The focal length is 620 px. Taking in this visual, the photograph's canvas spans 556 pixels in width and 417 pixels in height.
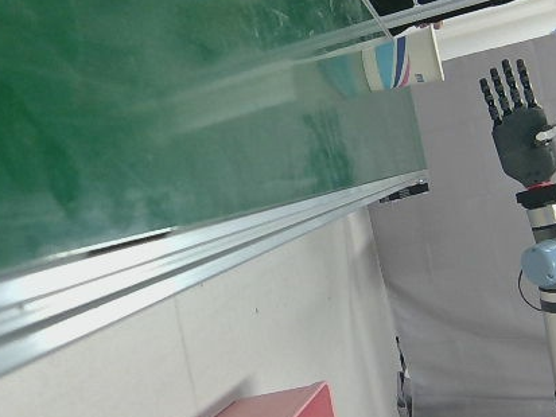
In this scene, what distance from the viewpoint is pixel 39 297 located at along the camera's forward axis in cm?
13.8

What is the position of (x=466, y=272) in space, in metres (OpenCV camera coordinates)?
(0.491, 0.166, 1.641)

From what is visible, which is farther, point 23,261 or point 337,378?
point 337,378

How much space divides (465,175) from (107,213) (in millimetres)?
1551

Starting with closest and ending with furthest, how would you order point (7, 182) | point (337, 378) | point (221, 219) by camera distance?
point (7, 182)
point (221, 219)
point (337, 378)

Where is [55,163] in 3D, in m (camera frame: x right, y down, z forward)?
(-0.054, -0.011, 0.148)

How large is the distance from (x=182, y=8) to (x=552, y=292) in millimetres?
1057

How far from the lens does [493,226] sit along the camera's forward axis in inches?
63.39

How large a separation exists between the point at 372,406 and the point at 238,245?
3.712 feet

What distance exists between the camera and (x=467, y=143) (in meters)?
1.612

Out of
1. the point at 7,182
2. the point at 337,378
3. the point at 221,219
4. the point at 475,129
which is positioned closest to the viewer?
the point at 7,182

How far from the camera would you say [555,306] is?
1.125 metres

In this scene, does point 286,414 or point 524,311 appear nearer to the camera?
point 286,414

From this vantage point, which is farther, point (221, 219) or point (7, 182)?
point (221, 219)

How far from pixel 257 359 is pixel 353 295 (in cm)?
58.4

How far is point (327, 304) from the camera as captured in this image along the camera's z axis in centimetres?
111.3

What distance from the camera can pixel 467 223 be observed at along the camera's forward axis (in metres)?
1.630

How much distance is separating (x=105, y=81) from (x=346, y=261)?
1.169 meters

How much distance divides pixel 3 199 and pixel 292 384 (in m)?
0.778

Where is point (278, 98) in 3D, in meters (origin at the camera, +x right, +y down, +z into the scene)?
(0.000, -0.061, 0.341)

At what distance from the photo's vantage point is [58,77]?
6.05 inches

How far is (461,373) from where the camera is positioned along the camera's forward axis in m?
1.662

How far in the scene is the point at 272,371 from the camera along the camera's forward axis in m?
0.805
